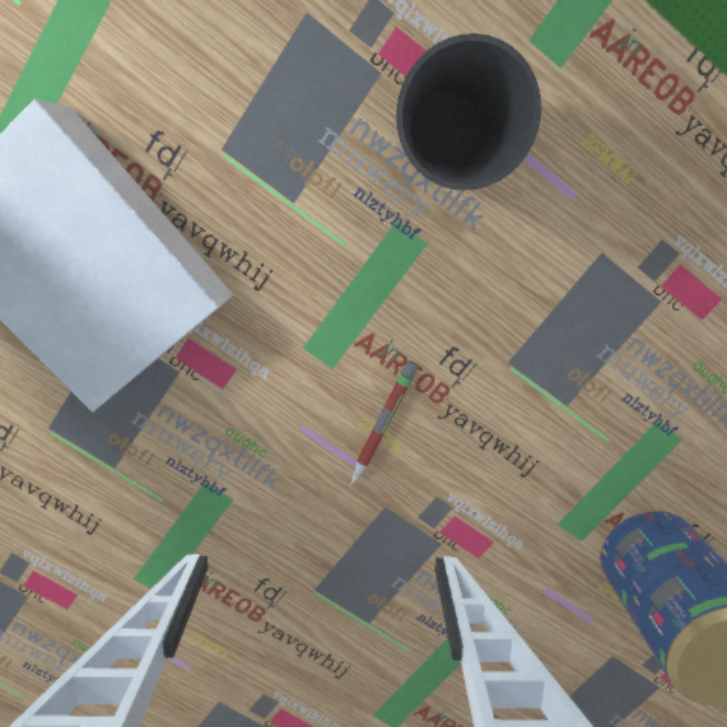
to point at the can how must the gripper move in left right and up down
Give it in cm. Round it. 21 centimeters right and 13 centimeters down
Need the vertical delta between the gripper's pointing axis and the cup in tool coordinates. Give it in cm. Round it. 15 centimeters up
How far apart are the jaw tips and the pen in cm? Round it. 23 centimeters
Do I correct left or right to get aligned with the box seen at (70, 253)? Left
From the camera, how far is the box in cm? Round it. 34 centimeters
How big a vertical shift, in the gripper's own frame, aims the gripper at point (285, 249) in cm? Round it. 7 centimeters up
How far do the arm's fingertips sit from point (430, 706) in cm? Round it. 40 centimeters
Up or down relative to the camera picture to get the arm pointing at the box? Up
